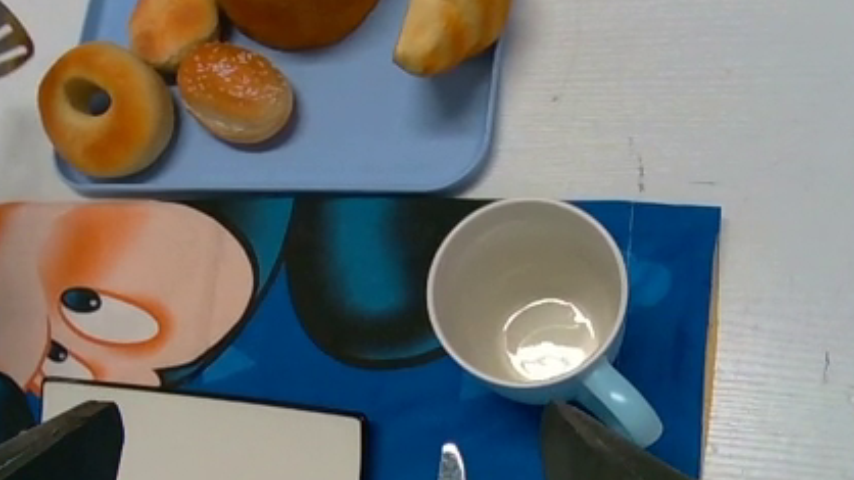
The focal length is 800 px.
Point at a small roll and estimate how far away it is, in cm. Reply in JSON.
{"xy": [101, 78], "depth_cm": 50.9}
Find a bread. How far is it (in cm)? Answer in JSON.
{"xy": [458, 5], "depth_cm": 41.1}
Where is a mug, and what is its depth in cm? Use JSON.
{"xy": [528, 286], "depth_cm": 40.3}
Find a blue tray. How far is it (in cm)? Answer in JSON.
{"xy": [372, 129], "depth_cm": 48.8}
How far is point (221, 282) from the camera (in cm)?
49.3
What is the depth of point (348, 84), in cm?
50.2
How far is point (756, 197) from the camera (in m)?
0.408
